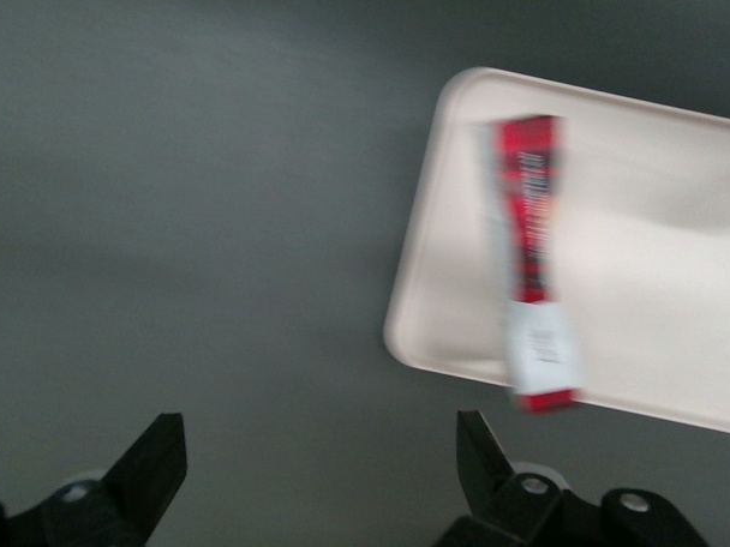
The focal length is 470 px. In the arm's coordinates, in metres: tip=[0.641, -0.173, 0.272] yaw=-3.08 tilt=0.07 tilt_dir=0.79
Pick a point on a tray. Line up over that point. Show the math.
Tray: at (642, 226)
Going straight down, the gripper lands at: (352, 260)
Offset right in the image ≈ 0.251 m
Offset up in the image ≈ 0.033 m
Image right, in the arm's axes = (cos(yaw), sin(yaw)) = (cos(-3.08), sin(-3.08)) = (-0.998, -0.062)
Image up, in the arm's axes = (-sin(yaw), cos(yaw)) = (0.062, -0.998)
Move = offset right · image right + offset up · image up = 0.251 · (-0.998, -0.062) + 0.033 · (0.062, -0.998) = (-0.248, -0.048) m
Target = tip + move = (0.641, -0.173) + (-0.248, -0.048) = (0.393, -0.221) m
Distance to move = √((-0.248)² + (-0.048)²) = 0.253 m
Lined up before the move (within 0.02 m)? 0.253 ≥ 0.02, so no
